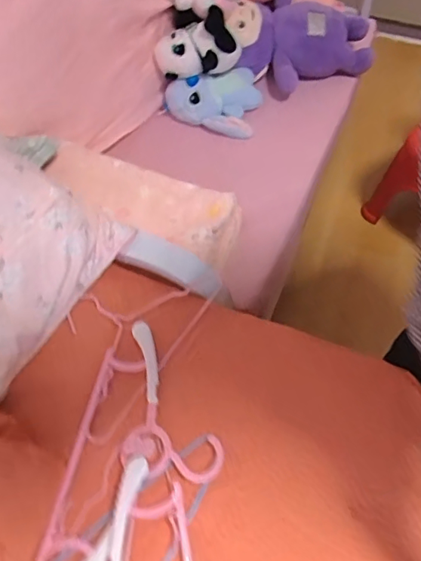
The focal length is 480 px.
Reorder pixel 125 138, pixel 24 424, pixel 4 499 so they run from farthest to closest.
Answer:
pixel 125 138
pixel 24 424
pixel 4 499

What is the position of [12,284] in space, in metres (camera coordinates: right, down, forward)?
(-0.267, 0.001, 0.681)

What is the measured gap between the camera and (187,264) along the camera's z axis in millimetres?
778

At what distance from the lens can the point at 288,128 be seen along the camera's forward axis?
46.24 inches

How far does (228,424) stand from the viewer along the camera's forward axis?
0.628 meters

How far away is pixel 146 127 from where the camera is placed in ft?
3.825

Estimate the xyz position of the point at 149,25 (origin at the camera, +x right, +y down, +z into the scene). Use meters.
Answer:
(-0.151, -0.627, 1.121)

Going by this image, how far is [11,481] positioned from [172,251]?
37.6 cm

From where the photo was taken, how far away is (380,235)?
143.4 cm

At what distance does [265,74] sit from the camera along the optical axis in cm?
121.5

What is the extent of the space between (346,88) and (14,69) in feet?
2.662

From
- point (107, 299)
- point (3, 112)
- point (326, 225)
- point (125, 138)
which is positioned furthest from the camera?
point (326, 225)

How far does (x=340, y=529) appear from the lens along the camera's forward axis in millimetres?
558

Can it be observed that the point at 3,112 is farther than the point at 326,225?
No

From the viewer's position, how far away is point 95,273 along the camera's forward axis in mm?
777

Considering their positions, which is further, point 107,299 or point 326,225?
point 326,225

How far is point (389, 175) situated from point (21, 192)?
95.4 centimetres

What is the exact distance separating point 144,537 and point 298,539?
168mm

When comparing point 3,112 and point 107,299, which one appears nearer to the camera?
point 107,299

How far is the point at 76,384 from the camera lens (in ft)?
2.190

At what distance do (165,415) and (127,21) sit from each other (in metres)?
0.890

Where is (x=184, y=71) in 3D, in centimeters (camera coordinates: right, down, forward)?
(-6.5, -51.5, 113.1)

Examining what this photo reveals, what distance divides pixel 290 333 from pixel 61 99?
665 mm
